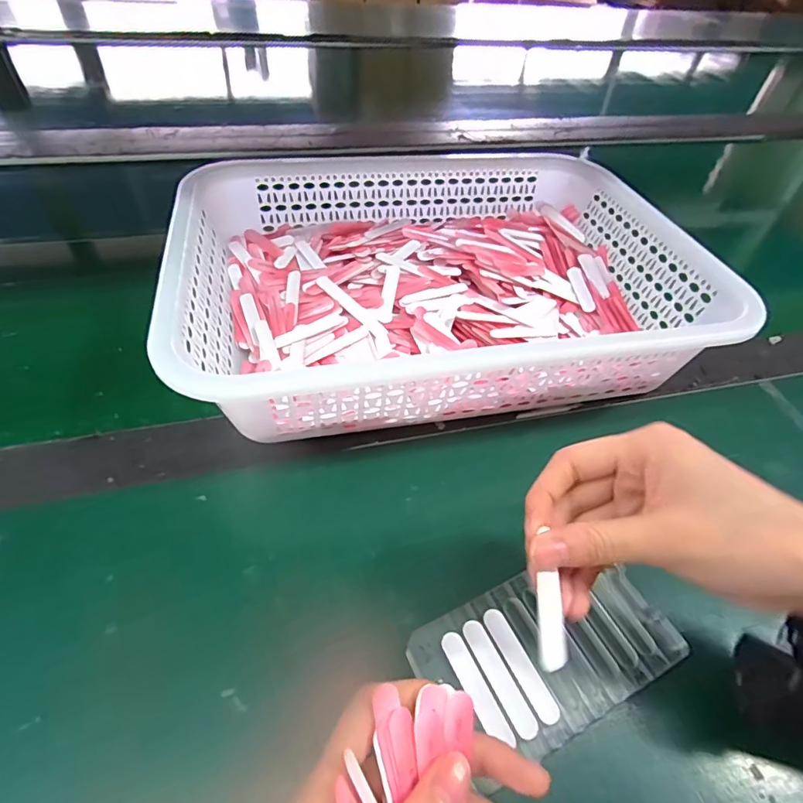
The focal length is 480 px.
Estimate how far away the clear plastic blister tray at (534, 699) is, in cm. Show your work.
Edge pixels: (479, 728), (652, 606)
Real size ≈ 10.3 cm
Size in the image = √((652 − 479)² + (728 − 606)²) = 212 px
Distance from the camera = focal length × real size ÷ size in the image = 480 × 10.3 ÷ 212 = 23.3 cm
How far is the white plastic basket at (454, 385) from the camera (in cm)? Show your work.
Edge pixels: (147, 329), (766, 306)
Real size ≈ 46.7 cm
Size in the image = √((766 − 147)² + (329 − 306)²) = 619 px
Distance from the camera = focal length × real size ÷ size in the image = 480 × 46.7 ÷ 619 = 36.2 cm
